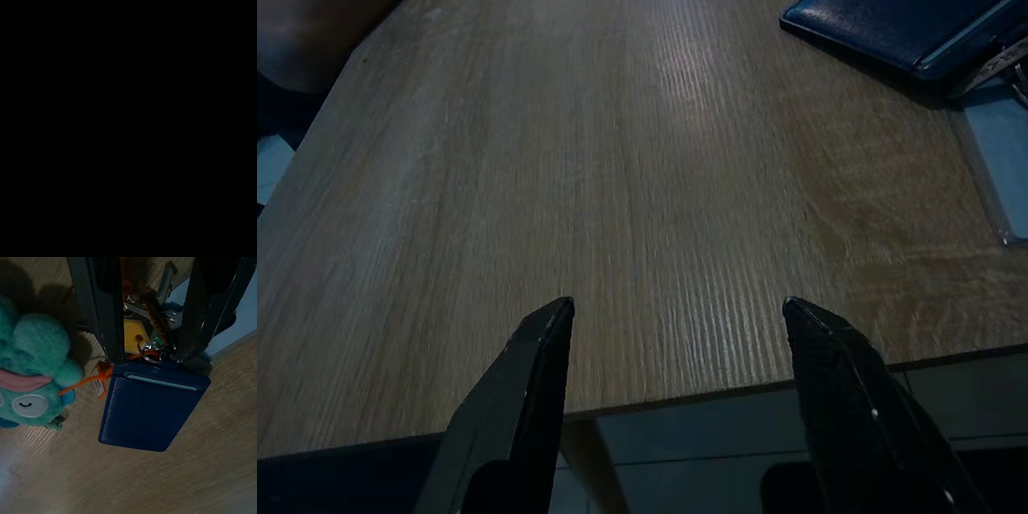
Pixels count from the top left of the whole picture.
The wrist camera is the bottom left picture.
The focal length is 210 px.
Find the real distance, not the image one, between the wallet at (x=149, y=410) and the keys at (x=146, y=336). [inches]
2.4 in
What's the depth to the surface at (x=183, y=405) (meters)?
0.163 m
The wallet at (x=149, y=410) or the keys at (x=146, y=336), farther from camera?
the wallet
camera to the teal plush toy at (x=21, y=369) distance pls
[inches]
5.0 in
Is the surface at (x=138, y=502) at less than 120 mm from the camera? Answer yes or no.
no
